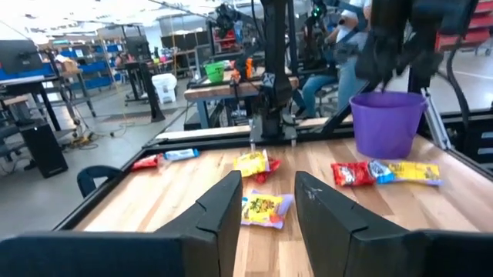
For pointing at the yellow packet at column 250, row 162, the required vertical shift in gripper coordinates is down.
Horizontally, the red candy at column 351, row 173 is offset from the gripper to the right.
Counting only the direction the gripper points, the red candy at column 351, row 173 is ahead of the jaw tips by 33 centimeters.
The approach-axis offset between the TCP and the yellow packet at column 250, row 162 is 40 centimeters.
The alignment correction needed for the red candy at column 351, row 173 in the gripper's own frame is 19 centimeters right and 17 centimeters down.
